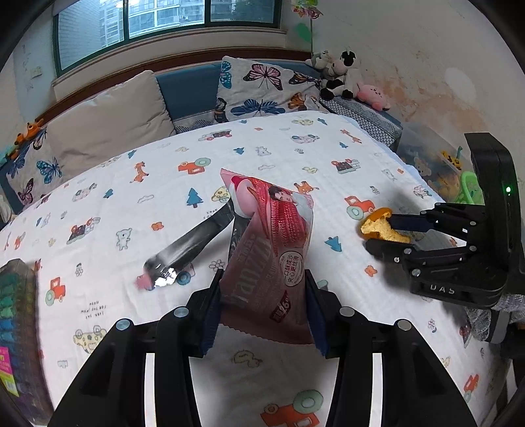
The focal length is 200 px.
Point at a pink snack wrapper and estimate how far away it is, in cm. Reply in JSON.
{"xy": [263, 279], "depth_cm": 10.1}
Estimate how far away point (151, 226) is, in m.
0.19
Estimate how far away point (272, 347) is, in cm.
12.7
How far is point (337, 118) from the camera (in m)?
0.40
